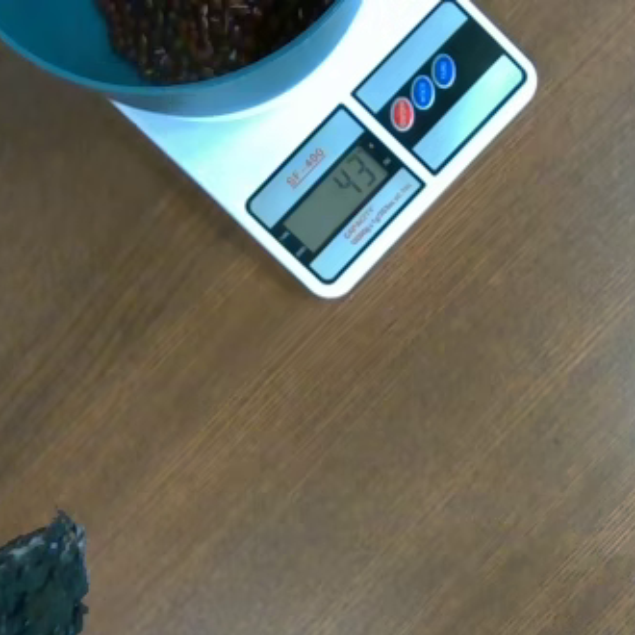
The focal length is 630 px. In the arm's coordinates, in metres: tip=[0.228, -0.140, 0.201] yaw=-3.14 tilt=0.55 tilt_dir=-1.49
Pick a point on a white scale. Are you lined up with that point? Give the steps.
White scale: pixel (403, 133)
Where the gripper would land: (401, 455)
Error right in the image ≈ -0.001 m
Error up in the image ≈ 0.153 m
Image right, in the arm's axes = (cos(yaw), sin(yaw)) = (cos(-3.14), sin(-3.14)) = (-1.000, -0.002)
Image up, in the arm's axes = (-sin(yaw), cos(yaw)) = (0.002, -1.000)
Move = error right · image right + error up · image up = -0.001 · (-1.000, -0.002) + 0.153 · (0.002, -1.000) = (0.001, -0.153) m
New position = tip + move = (0.228, -0.140) + (0.001, -0.153) = (0.229, -0.293) m
Length of the move = √(0.001² + (-0.153)²) = 0.153 m
Lined up (within 0.02 m)? 0.153 ≥ 0.02, so no
